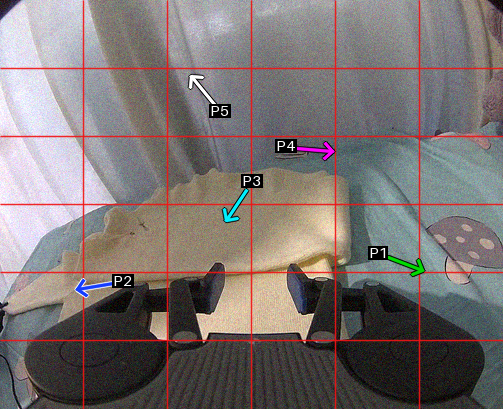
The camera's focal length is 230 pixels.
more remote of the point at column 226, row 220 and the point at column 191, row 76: The point at column 191, row 76.
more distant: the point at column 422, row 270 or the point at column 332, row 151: The point at column 332, row 151.
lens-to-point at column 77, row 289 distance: 0.287 m.
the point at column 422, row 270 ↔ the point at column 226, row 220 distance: 0.241 m.
